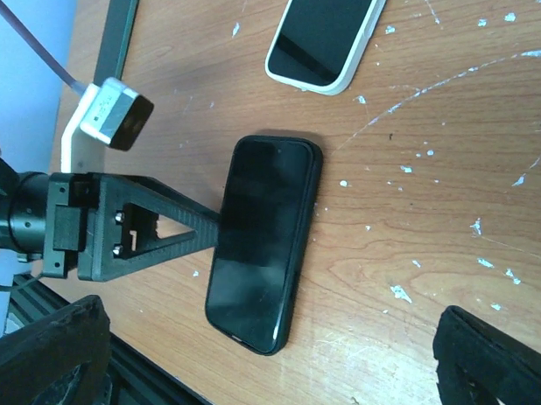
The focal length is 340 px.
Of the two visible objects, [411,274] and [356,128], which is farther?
[356,128]

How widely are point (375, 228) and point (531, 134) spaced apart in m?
0.091

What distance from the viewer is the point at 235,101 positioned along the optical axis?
0.979 ft

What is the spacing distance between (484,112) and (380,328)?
13.2 centimetres

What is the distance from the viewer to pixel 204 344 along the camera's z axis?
289 mm

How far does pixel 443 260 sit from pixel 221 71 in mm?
243

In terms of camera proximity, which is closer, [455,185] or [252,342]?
[455,185]

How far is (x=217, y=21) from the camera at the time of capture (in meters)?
0.327

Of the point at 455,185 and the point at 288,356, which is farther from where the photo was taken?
the point at 288,356

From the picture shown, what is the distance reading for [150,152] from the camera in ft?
1.235

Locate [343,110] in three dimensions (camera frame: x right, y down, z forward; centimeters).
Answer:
(4.9, -6.2, 23.0)

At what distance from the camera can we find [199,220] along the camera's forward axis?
22.7 centimetres

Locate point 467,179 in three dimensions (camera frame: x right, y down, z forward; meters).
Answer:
(0.103, -0.012, 0.180)

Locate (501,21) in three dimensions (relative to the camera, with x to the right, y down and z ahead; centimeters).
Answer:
(12.1, -9.5, 17.7)

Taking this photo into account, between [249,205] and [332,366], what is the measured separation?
122 mm

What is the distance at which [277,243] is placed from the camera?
0.781 feet

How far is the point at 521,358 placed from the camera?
0.215ft

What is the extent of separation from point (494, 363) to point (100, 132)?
23.3 centimetres

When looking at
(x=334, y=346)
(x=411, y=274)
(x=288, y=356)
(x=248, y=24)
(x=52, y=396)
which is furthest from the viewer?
(x=248, y=24)

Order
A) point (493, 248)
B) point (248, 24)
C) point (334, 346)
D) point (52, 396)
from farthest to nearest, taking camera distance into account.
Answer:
1. point (248, 24)
2. point (334, 346)
3. point (493, 248)
4. point (52, 396)

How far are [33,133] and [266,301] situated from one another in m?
0.606

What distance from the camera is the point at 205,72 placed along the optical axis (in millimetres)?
330

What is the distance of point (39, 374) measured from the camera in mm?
70
